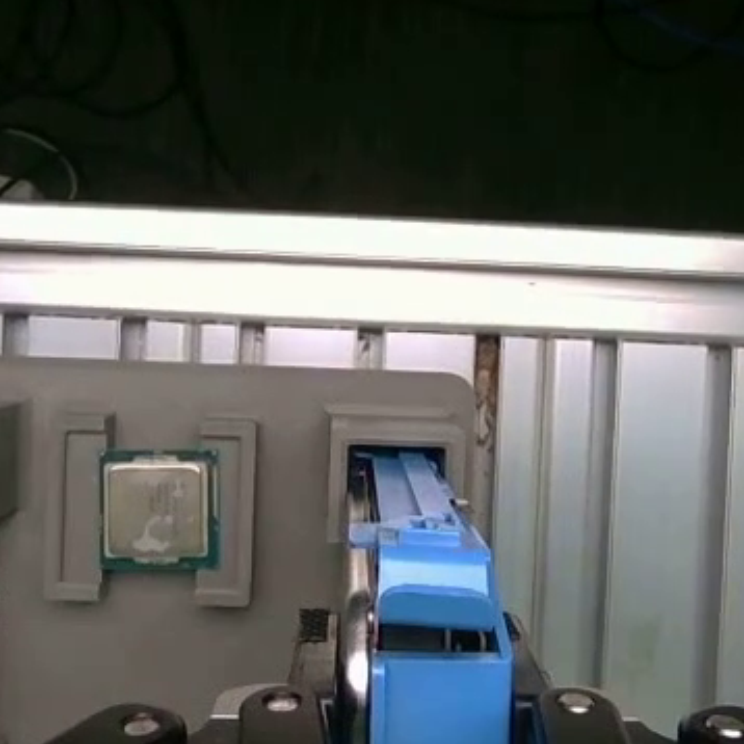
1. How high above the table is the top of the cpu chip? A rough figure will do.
2 cm.
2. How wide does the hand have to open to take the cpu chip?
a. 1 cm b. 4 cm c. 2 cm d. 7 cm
b. 4 cm
